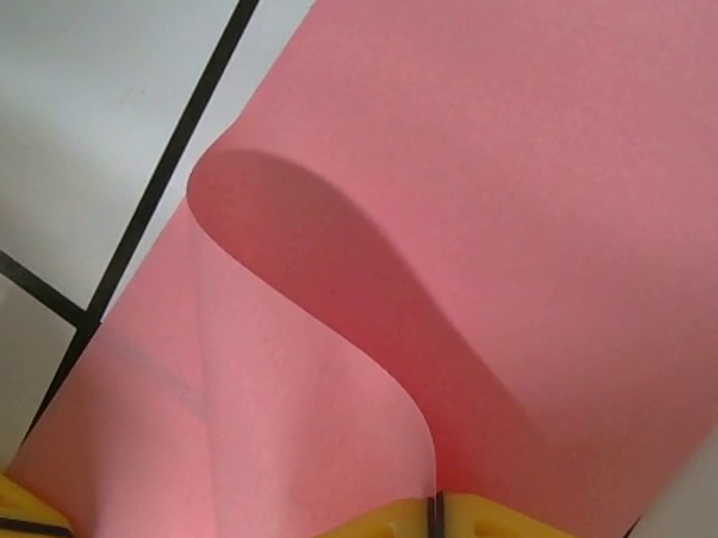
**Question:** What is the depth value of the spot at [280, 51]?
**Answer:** roughly 12.2 cm

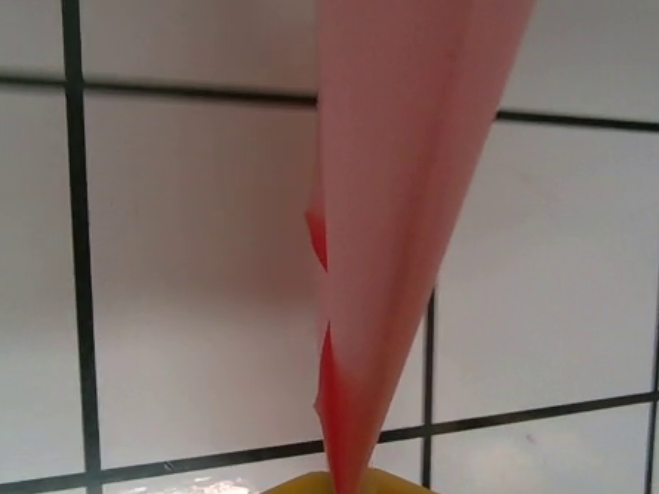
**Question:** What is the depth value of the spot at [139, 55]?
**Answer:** roughly 14.8 cm

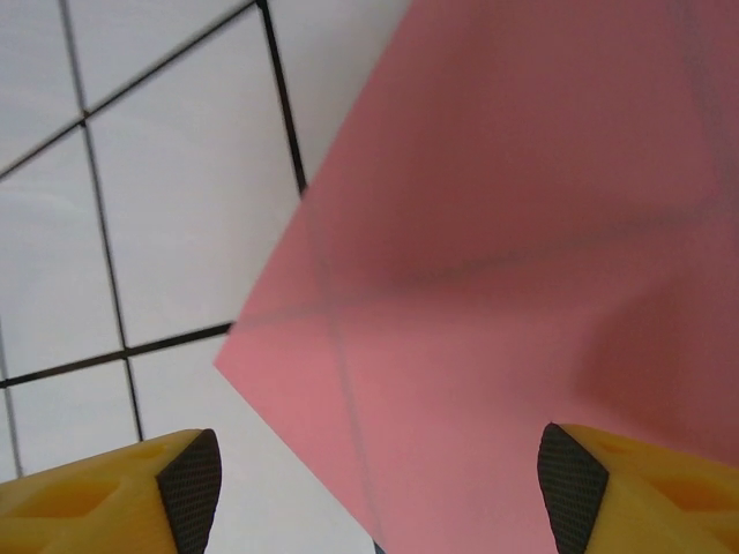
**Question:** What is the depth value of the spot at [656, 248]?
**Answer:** roughly 9.7 cm

